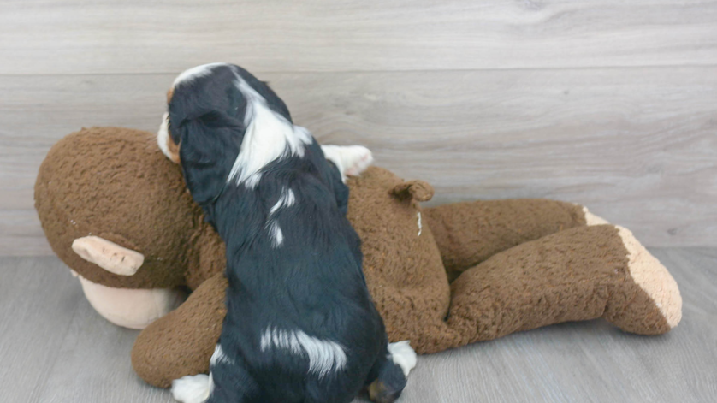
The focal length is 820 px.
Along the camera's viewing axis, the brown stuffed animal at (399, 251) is 665 mm out.
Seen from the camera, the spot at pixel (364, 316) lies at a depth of 581 mm.
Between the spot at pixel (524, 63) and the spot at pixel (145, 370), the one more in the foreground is the spot at pixel (145, 370).
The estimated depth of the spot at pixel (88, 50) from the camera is 758 mm.
